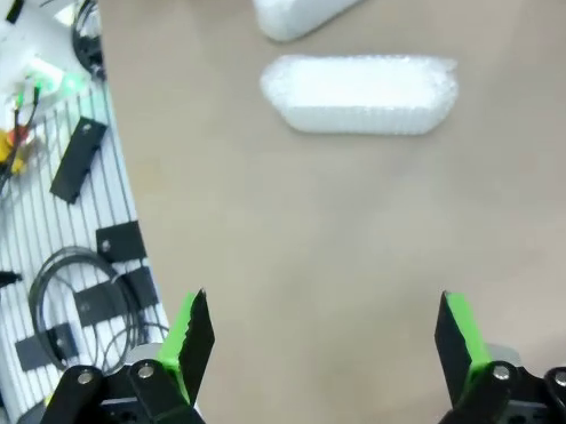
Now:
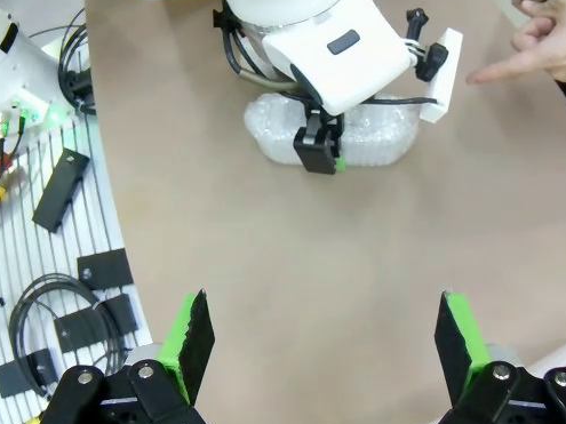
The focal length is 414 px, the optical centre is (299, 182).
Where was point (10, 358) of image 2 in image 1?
[31, 332]
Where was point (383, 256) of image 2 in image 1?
[413, 235]
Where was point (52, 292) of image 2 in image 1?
[71, 265]
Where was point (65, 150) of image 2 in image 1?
[82, 118]
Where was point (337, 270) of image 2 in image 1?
[363, 249]
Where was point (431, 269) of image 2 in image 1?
[465, 249]
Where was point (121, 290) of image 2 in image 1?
[141, 263]
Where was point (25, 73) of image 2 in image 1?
[36, 43]
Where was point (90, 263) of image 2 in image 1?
[109, 235]
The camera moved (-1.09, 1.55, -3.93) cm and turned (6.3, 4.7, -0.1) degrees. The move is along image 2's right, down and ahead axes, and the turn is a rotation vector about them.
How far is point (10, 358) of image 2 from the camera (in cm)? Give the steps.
Same point in image 1: (31, 332)
Lens distortion: too large to triangulate
Estimated depth ≈ 56.7 cm
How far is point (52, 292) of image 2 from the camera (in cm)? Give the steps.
Same point in image 1: (71, 265)
Lens distortion: too large to triangulate
Estimated depth ≈ 59.9 cm
